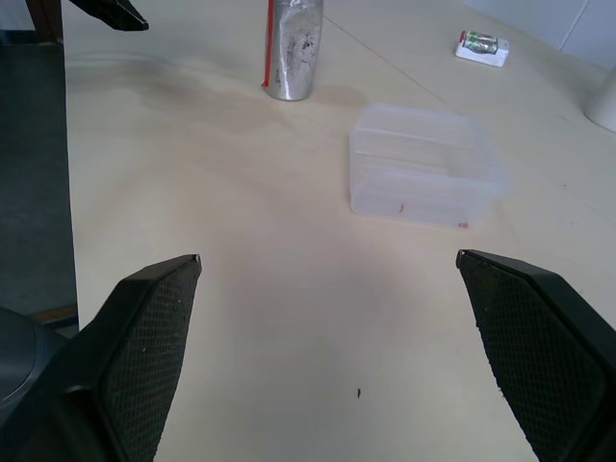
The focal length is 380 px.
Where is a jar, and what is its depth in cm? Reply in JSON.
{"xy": [291, 43], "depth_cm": 34.9}
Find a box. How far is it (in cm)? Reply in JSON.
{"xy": [423, 164], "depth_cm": 34.1}
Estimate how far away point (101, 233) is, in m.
0.25
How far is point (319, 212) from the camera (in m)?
0.28
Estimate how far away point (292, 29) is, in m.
0.34
